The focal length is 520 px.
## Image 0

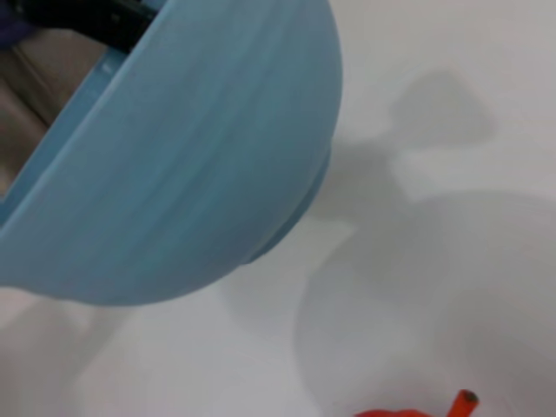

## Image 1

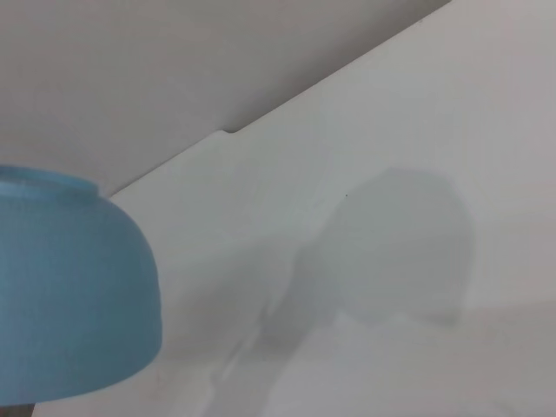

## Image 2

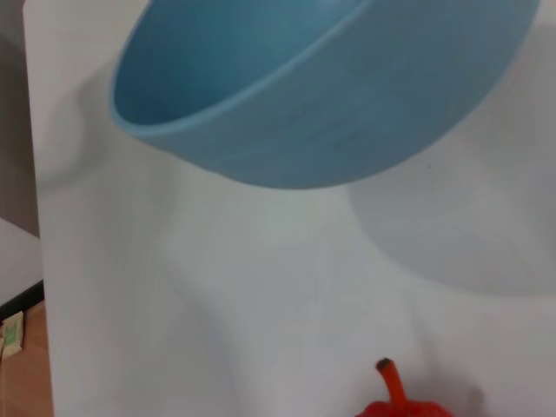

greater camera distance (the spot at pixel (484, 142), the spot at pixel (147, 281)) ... The spot at pixel (147, 281).
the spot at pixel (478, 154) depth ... 9.5 in.
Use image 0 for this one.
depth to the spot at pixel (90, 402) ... 12.4 in.
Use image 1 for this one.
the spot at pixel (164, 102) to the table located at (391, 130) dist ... 13.1 in.
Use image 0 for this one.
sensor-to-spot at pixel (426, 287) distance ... 10.2 in.
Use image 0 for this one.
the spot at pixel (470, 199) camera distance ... 11.3 in.
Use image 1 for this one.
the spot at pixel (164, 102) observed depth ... 25.0 in.
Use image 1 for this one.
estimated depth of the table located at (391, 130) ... 15.8 in.
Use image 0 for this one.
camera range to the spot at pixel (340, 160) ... 14.6 in.
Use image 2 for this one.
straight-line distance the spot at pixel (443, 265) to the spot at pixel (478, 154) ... 2.2 in.
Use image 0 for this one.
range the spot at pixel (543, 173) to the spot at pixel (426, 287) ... 3.5 in.
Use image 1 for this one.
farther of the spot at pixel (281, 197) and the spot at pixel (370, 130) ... The spot at pixel (281, 197).
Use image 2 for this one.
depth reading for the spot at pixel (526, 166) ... 9.0 in.
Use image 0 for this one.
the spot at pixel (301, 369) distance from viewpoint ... 10.2 in.
